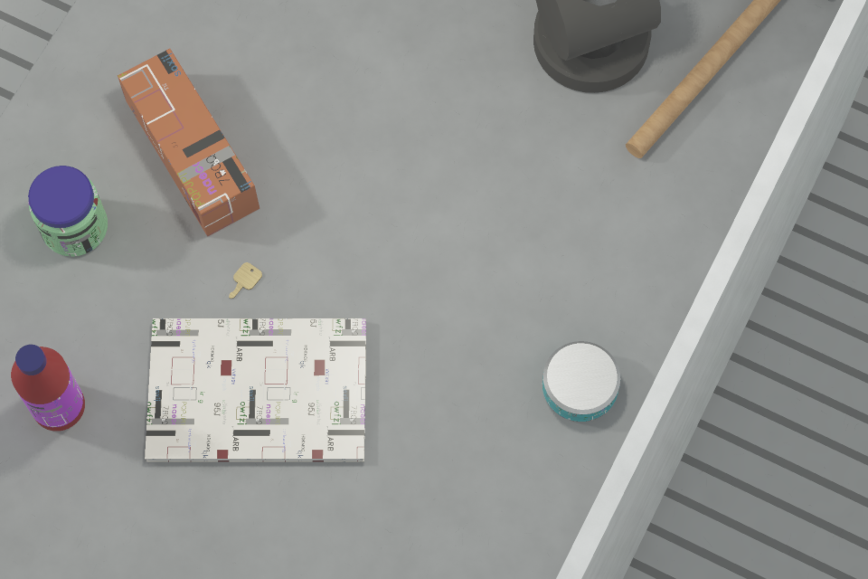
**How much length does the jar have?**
0.11 m

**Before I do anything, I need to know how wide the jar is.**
0.07 m

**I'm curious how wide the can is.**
0.08 m

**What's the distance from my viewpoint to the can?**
2.19 m

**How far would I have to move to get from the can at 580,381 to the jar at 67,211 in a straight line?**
0.60 m

